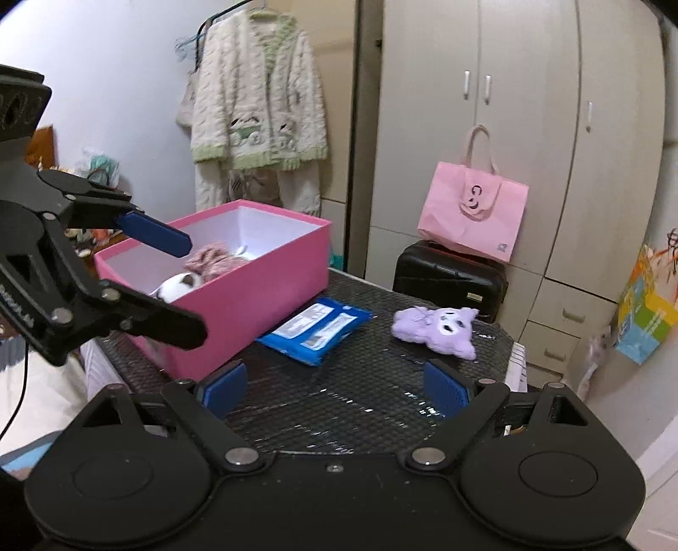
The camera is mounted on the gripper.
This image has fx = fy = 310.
The black suitcase at pixel <449, 274> sits 91.3 cm from the camera.
When the spot at <470, 295> and the spot at <415, 187> are compared by camera distance, the farther is the spot at <415, 187>.
The straight-line distance between the cream knitted cardigan at pixel <259, 102> and the spot at <470, 295> is 97.1 cm.
Relative to the camera, the cream knitted cardigan at pixel <259, 102> sits at a depth of 95.9 cm.
The distance between the lens and the pink tote bag at pixel <473, 212> is 88.7 cm.
